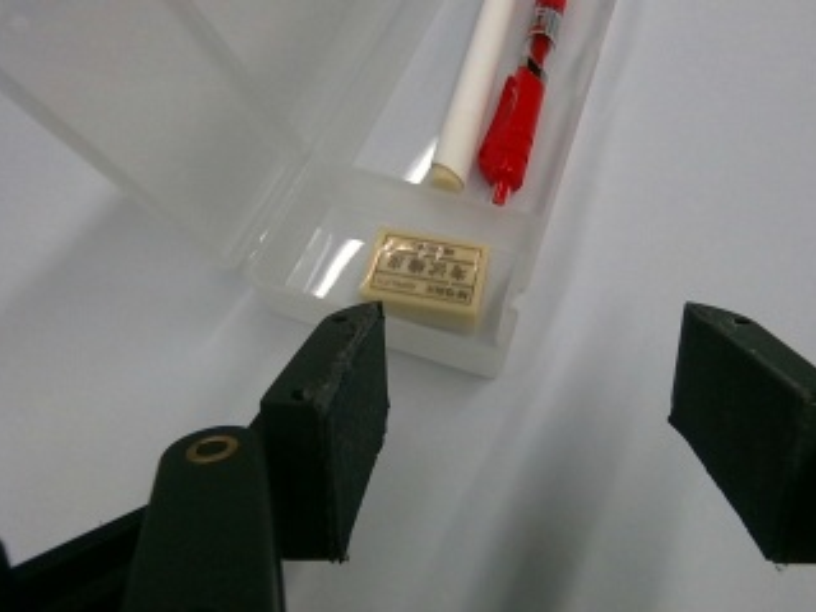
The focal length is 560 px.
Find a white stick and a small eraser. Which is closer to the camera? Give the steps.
White stick: pixel (455, 146), depth ≈ 17.7 cm
Small eraser: pixel (427, 274), depth ≈ 15.5 cm
Compare the depths: 15.5 < 17.7
Closer: small eraser
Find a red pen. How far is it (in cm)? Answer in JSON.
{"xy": [508, 136], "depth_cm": 18.1}
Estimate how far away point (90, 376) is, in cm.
15.1
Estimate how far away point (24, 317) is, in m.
0.158
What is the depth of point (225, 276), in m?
0.166
